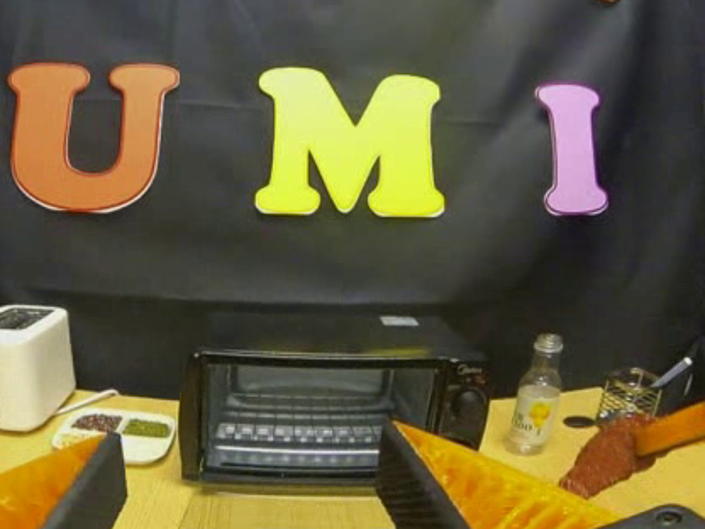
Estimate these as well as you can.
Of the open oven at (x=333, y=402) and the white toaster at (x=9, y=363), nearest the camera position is the white toaster.
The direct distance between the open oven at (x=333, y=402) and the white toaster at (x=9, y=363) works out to 0.43m.
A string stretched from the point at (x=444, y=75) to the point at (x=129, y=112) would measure 0.57m.
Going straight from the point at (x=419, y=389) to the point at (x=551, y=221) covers 0.54m.
